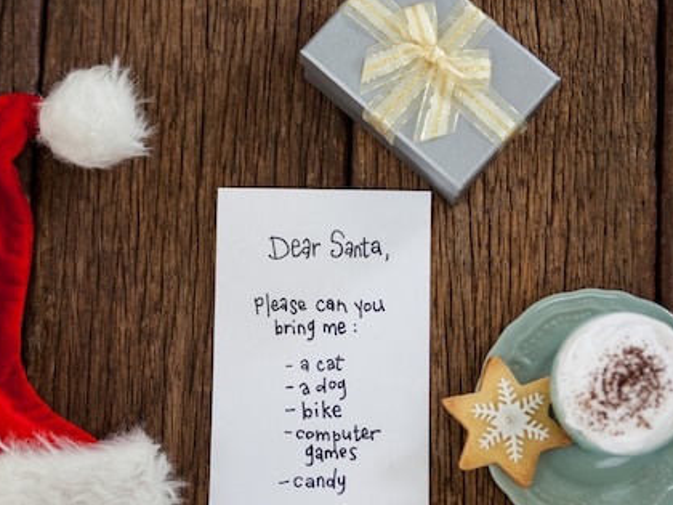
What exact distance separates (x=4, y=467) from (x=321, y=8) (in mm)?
483

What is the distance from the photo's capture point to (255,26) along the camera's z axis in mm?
789

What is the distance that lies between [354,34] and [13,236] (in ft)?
1.13

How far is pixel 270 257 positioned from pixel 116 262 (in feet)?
0.45

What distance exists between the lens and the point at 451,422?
2.50 ft

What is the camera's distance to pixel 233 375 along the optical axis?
751 mm

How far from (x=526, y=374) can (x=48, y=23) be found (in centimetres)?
53

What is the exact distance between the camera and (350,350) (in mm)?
765

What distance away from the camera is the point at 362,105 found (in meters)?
0.73

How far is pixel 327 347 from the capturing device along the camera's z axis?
0.76 meters

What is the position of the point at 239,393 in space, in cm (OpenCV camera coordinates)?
(-9, 12, 75)

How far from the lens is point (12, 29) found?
0.77 m

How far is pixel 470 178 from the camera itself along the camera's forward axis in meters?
0.73

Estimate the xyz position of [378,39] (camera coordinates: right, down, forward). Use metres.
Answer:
(0.04, -0.18, 0.73)

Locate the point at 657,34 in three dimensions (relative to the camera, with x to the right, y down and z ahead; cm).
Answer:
(30, -20, 82)

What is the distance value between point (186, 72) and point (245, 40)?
6 cm

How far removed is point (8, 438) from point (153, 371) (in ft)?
0.46

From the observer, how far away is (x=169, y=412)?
2.44ft
